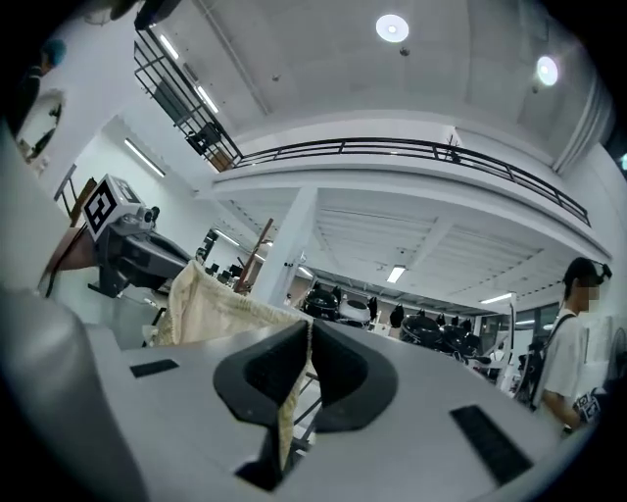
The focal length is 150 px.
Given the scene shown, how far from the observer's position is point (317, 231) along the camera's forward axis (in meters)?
3.010

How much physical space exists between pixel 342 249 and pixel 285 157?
230.4cm

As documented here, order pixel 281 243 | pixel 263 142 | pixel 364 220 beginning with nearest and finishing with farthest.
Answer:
pixel 281 243, pixel 364 220, pixel 263 142

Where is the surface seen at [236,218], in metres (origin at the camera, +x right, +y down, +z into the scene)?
(-1.954, -0.748, 3.489)

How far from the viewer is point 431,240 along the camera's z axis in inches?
68.41

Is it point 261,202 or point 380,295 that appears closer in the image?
point 380,295

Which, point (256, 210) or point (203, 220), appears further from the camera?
point (203, 220)

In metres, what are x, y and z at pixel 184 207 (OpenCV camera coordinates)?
(-3.435, -1.074, 3.160)

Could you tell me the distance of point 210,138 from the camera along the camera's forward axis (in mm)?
2498

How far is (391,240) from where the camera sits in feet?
7.938

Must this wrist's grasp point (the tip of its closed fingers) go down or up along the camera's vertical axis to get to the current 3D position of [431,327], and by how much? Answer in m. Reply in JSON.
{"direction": "down", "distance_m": 0.537}

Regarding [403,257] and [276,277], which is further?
[403,257]

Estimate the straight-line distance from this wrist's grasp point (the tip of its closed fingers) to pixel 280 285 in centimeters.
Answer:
121.8

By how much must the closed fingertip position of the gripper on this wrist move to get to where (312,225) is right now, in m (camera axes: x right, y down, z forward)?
(-0.014, -0.297, 1.478)

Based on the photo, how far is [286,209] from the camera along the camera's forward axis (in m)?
2.760

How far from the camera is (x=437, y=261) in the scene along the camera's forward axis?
7.567 feet

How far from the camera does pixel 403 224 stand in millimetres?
1933

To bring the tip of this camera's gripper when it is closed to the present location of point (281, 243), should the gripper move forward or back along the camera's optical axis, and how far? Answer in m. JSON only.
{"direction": "forward", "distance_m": 1.262}

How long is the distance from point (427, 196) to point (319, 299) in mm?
1323

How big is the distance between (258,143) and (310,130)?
5.623 feet

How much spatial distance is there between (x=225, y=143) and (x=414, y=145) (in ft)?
13.097

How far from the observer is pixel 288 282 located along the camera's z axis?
4.299 ft

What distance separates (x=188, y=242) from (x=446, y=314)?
18.054 ft

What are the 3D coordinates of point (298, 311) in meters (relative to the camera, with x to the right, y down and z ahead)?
(-0.127, 0.516, 1.153)

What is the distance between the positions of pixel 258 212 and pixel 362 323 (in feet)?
10.484

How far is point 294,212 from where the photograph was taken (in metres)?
1.498

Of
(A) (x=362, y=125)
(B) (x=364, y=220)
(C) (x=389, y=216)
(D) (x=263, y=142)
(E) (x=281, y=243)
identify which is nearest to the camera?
(E) (x=281, y=243)
